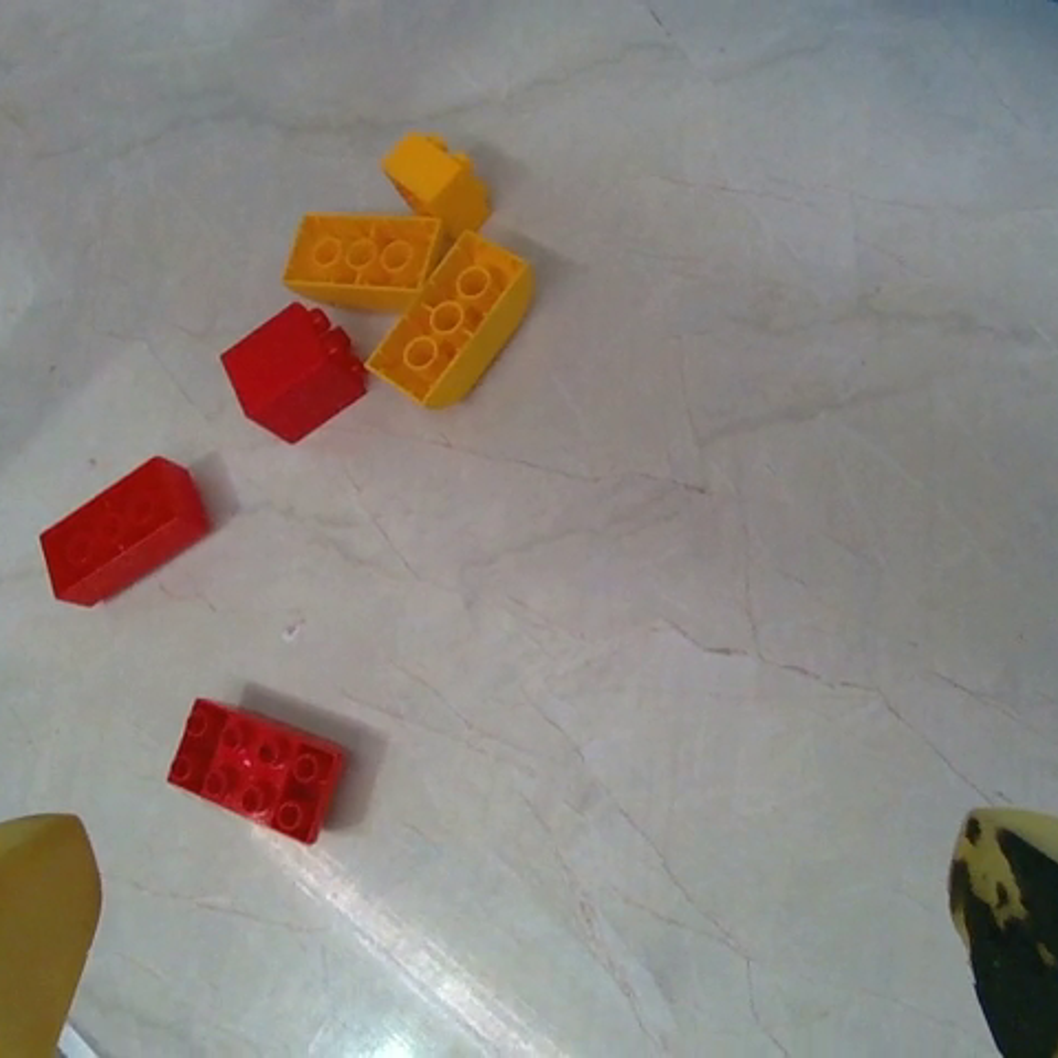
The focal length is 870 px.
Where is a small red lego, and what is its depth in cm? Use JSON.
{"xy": [294, 373], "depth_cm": 31.9}
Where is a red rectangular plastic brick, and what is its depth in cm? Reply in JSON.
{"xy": [124, 534], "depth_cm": 33.8}
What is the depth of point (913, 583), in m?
0.26
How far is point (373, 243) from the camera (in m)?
0.34
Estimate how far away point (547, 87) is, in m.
0.35
